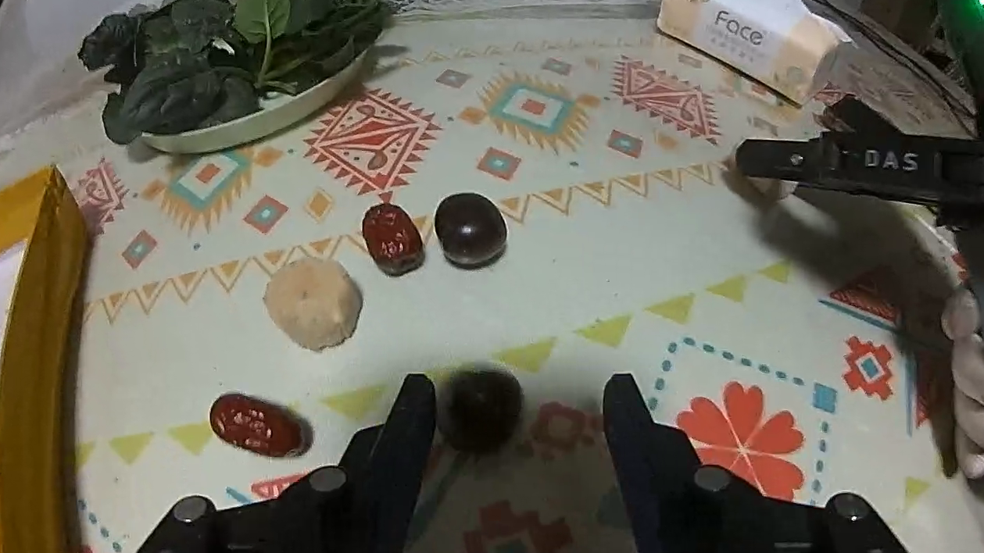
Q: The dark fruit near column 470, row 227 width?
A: 2.5 centimeters
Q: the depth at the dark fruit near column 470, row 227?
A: 17.4 centimeters
